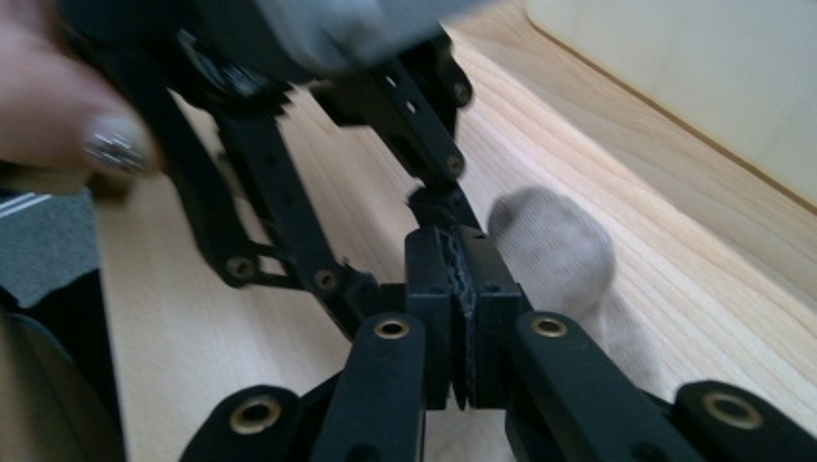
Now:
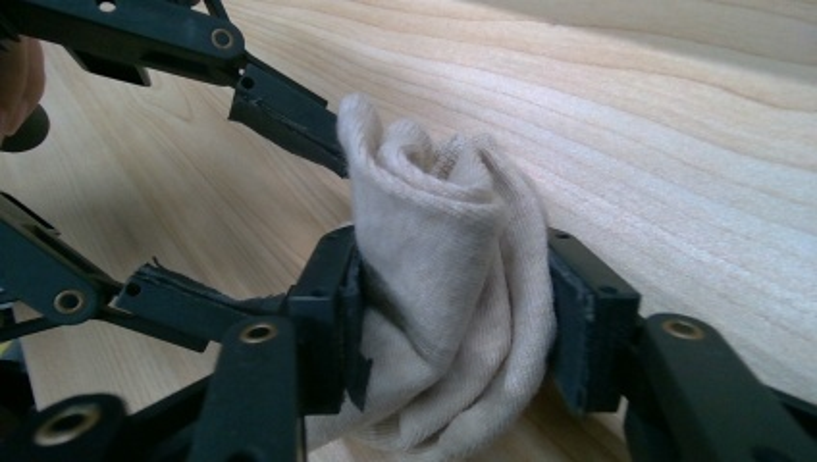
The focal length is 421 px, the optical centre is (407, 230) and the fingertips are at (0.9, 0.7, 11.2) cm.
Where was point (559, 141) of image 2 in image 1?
[670, 308]
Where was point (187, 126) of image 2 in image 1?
[326, 135]
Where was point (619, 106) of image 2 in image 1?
[720, 301]
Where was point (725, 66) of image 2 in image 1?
[804, 307]
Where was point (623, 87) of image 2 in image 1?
[726, 287]
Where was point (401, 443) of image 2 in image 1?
out of view
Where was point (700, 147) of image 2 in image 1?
[778, 362]
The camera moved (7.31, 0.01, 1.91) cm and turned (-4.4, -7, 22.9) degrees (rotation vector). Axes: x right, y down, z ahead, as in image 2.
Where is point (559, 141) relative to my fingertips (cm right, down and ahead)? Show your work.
In image 1: (670, 308)
Lens distortion: small
Corrected for the turn = (670, 308) rotated by (4.4, 7, -22.9) degrees = (751, 153)
Disparity in x = 751 - 559 = 192 px
Pixels from centre = 751 - 407 = 344 px
Depth = (focal length * move right - pixels from centre * move ahead) / disparity = (421 * 7.31 - 344 * 1.91) / 192 = (3077.51 - 657.04) / 192 = 2420.47 / 192 = 12.6 cm
Right of the camera = (x - centre x) * depth / focal length = (559 - 407) * 12.6 / 421 = 4.5 cm
Down from the camera = (y - centre y) * depth / focal length = (141 - 230) * 12.6 / 421 = -2.7 cm
Offset = (right, down, depth) - fingertips = (4.5, -2.7, 12.6) - (0.9, 0.7, 11.2) = (3.6, -3.4, 1.4) cm
If I closed now, would that point be between the fingertips? no
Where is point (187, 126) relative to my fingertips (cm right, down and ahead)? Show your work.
In image 1: (326, 135)
Lens distortion: small
Corrected for the turn = (326, 135) rotated by (4.4, 7, -22.9) degrees = (340, 133)
Disparity in x = 340 - 187 = 153 px
Pixels from centre = 340 - 407 = -67 px
Depth = (focal length * move right - pixels from centre * move ahead) / disparity = (421 * 7.31 - (-67) * 1.91) / 153 = (3077.51 - (-127.97)) / 153 = 3205.48 / 153 = 21.0 cm
Right of the camera ~ -11.1 cm
Down from the camera ~ -5.3 cm
Offset = (right, down, depth) - fingertips = (-11.1, -5.3, 21.0) - (0.9, 0.7, 11.2) = (-12.0, -6.0, 9.8) cm
If I closed now, would that point be between the fingertips? no
